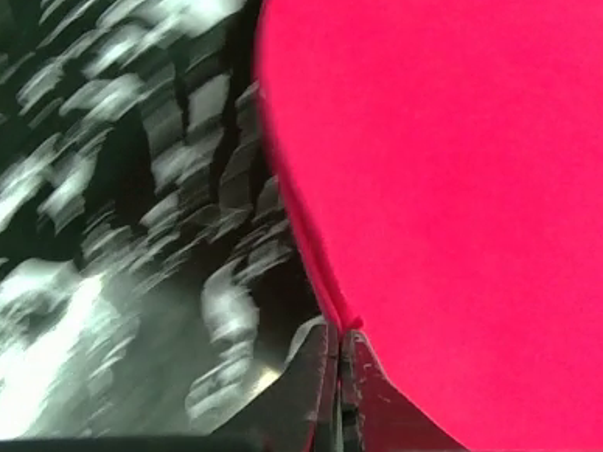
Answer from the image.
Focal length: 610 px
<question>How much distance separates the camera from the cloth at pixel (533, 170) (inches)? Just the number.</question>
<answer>14.1</answer>
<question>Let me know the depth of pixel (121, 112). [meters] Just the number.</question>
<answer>0.255</answer>
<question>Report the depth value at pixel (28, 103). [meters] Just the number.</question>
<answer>0.237</answer>
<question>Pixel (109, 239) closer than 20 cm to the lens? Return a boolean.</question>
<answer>false</answer>
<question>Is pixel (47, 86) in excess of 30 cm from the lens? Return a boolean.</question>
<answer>false</answer>
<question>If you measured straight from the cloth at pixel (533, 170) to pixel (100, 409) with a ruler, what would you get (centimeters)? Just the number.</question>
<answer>27.0</answer>
